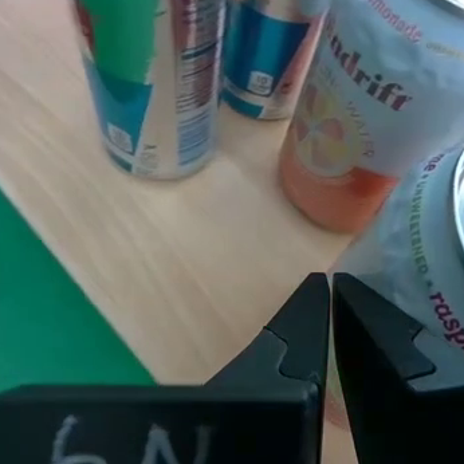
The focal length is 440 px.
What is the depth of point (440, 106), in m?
0.127
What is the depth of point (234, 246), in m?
0.202
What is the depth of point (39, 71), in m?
0.220
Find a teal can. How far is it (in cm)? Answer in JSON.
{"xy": [152, 23], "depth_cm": 12.9}
